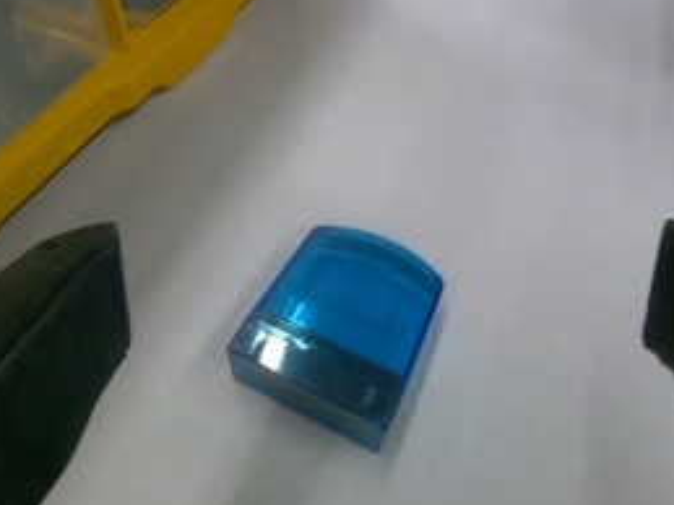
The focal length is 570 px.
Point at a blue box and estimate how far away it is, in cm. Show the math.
Position in the image: (337, 334)
Edge pixels: (297, 409), (386, 241)
Size in pixels = √((386 - 297)² + (409 - 241)²) = 190 px
True size ≈ 6.0 cm
Distance = focal length · true size / size in pixels = 570 · 6.0 / 190 = 18.0 cm
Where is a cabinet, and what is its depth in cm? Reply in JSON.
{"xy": [22, 53], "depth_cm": 19.6}
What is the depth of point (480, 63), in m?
0.285
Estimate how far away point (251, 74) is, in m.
0.268
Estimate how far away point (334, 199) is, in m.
0.226
